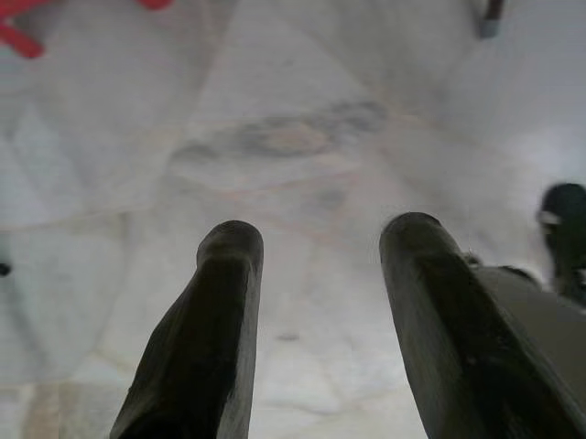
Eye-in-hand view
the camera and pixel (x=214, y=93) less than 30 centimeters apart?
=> no
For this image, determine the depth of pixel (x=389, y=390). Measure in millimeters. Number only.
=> 577
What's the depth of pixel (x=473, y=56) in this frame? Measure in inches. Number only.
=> 21.0
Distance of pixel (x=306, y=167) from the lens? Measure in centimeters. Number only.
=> 58.1
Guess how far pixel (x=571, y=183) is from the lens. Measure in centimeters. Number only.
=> 52.6
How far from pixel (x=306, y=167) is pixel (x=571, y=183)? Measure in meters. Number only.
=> 0.385
